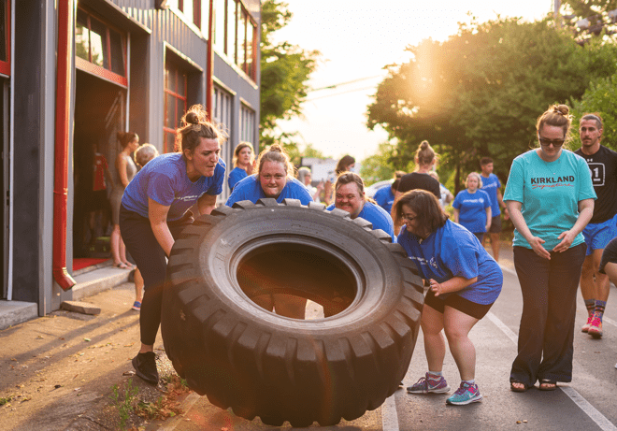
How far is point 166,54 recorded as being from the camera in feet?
35.8

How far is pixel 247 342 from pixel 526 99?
20807 millimetres

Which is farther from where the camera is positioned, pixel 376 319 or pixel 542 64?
pixel 542 64

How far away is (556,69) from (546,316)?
1926 centimetres

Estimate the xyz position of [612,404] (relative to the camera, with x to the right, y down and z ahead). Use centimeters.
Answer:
(206, 128, 438)

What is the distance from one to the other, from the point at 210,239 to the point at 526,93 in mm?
20301

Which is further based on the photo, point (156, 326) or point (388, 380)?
point (156, 326)

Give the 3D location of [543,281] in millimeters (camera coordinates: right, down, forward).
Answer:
(1721, 486, 4738)

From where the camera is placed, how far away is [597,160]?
242 inches

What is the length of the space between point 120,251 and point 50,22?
12.8 feet

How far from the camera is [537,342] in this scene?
4.71 metres

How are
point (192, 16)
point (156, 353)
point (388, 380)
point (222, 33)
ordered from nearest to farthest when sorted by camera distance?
point (388, 380) < point (156, 353) < point (192, 16) < point (222, 33)

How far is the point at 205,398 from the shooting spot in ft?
14.3

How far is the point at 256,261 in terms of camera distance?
425cm

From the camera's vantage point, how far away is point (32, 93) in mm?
6082

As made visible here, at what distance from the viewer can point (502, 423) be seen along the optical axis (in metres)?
4.02

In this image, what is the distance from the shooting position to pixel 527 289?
4781 mm

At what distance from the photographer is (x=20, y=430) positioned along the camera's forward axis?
3.46 metres

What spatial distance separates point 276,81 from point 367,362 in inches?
934

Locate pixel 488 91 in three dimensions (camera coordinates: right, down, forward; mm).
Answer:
(6511, -4499, 23422)

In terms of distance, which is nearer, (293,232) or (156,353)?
(293,232)

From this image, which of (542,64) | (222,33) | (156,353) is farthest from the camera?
(542,64)

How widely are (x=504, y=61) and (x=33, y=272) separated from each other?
799 inches
